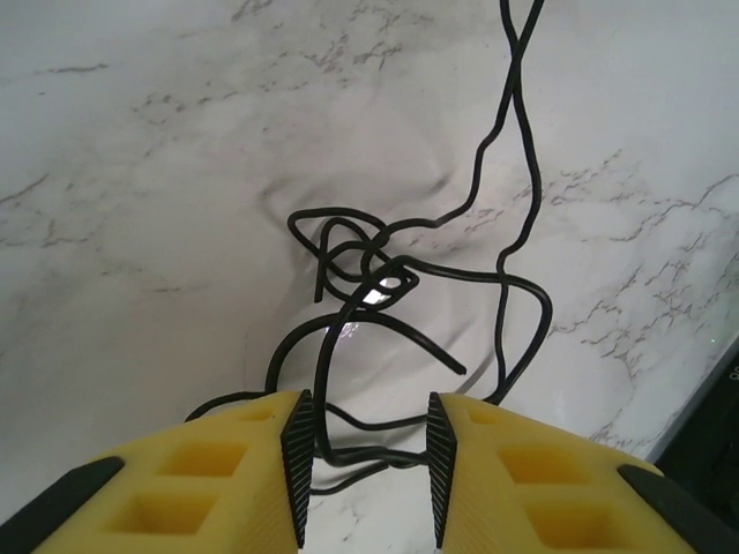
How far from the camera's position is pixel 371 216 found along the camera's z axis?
4.49 inches

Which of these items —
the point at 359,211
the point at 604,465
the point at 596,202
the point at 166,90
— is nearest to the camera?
the point at 604,465

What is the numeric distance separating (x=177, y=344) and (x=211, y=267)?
18mm

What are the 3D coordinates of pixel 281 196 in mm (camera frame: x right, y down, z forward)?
(-20, -18, 104)

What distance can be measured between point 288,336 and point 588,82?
121 mm

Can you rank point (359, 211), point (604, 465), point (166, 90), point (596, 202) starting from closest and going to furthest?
point (604, 465) < point (166, 90) < point (359, 211) < point (596, 202)

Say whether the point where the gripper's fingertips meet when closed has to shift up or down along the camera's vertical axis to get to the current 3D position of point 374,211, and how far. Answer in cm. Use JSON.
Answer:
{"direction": "up", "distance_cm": 4.6}

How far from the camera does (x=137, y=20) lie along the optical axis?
0.09 m

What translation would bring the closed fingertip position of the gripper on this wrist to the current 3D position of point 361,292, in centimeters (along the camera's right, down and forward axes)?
(-0.2, -2.6, 2.1)

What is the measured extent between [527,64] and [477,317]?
0.247ft

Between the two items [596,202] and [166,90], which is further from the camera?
[596,202]

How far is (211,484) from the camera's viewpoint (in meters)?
0.06

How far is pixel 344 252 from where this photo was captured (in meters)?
0.11

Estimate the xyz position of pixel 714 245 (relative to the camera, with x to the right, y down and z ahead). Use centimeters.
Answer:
(14.3, -1.3, 18.3)

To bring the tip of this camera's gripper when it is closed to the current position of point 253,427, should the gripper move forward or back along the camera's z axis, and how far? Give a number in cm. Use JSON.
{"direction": "back", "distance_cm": 2.0}

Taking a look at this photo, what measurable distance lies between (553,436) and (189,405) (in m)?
0.08

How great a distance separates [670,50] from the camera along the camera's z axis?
15.6 centimetres

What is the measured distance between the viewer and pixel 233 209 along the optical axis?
100 mm

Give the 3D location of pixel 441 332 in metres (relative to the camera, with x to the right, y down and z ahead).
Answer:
(0.021, 0.016, 0.129)

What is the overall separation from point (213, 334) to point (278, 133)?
0.05 m

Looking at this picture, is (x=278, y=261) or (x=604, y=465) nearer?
(x=604, y=465)

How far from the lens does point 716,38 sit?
166mm

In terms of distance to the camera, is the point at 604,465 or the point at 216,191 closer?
the point at 604,465

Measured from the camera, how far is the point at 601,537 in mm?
55

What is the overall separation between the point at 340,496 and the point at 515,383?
65 mm

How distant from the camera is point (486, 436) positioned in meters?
0.07

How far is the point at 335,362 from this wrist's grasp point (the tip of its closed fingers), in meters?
0.02
